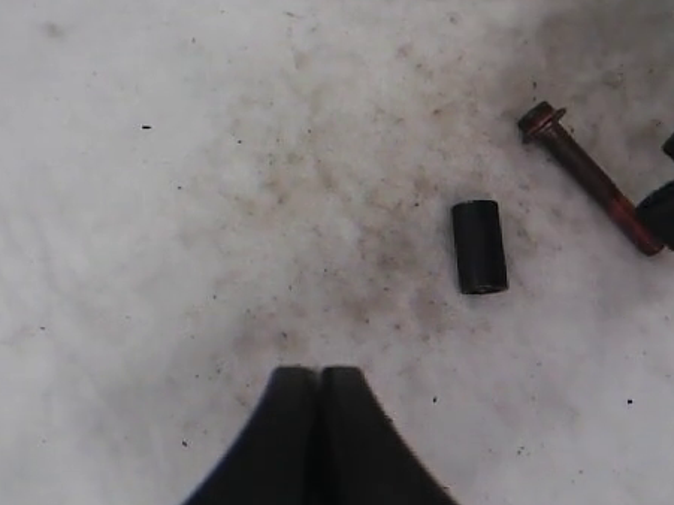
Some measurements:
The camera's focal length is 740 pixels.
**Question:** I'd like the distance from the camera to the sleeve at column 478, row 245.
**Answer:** 27.6 centimetres

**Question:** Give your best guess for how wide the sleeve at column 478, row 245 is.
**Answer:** 1.8 centimetres

